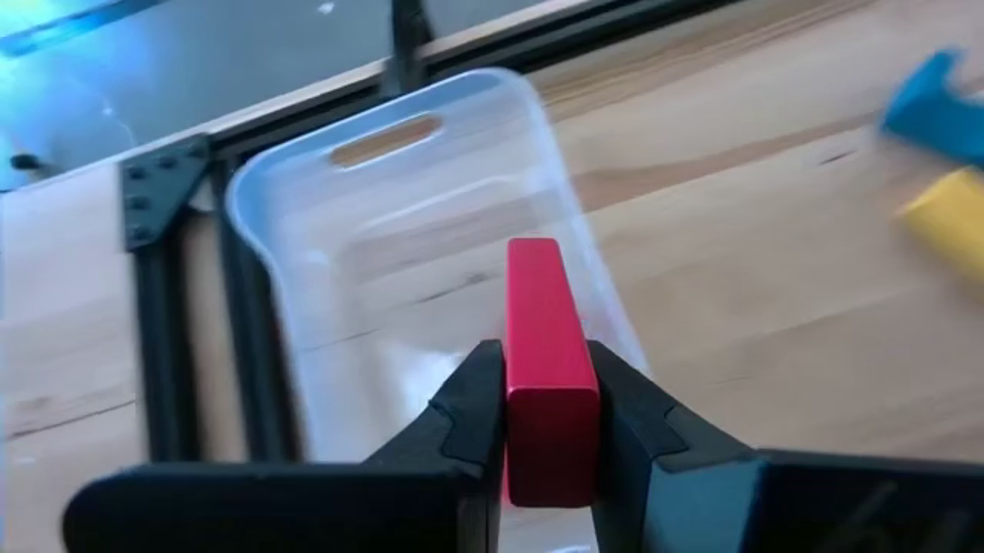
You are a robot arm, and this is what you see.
1. At what distance from the camera does the red bar block appear? A rough figure will do.
0.10 metres.
2. Does the red bar block fit in 0.03 metres of space side to side?
Yes.
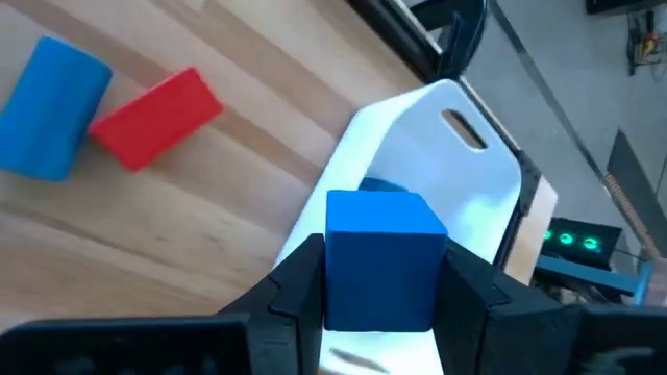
3. At what distance from the camera does the white bin appear? A rough figure will do.
0.25 metres.
4. Does the blue cube fit in 0.05 metres of space side to side?
Yes.
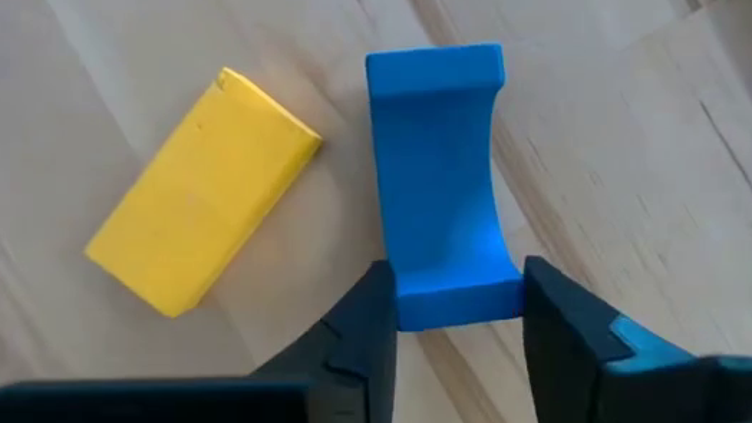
5. At what distance from the camera does the blue block at 438,185 appear? A rough figure will do.
0.11 metres.
6. Does the yellow block at 201,208 fit in 0.05 metres of space side to side?
Yes.
